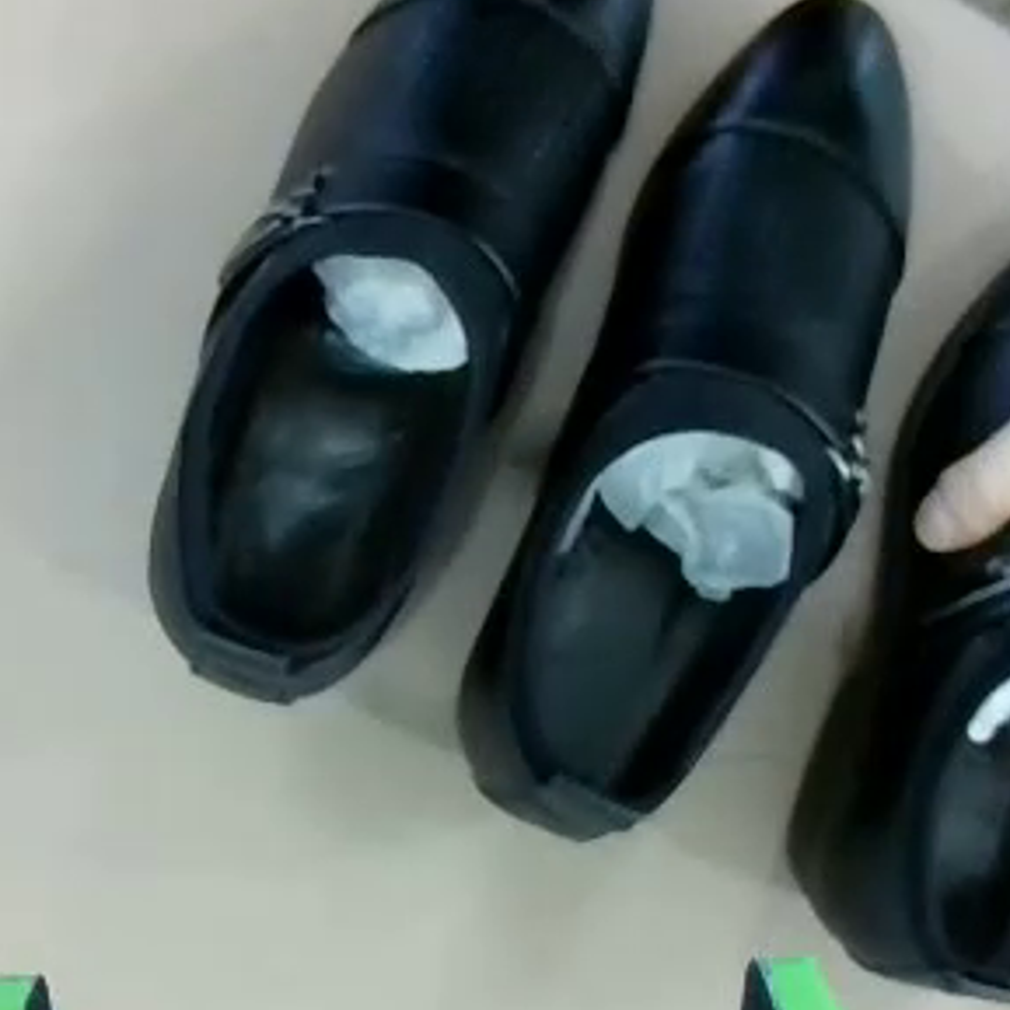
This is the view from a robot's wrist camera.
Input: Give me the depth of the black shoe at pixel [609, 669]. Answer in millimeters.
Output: 365 mm, roughly.
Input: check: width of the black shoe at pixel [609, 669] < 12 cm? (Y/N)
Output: Y
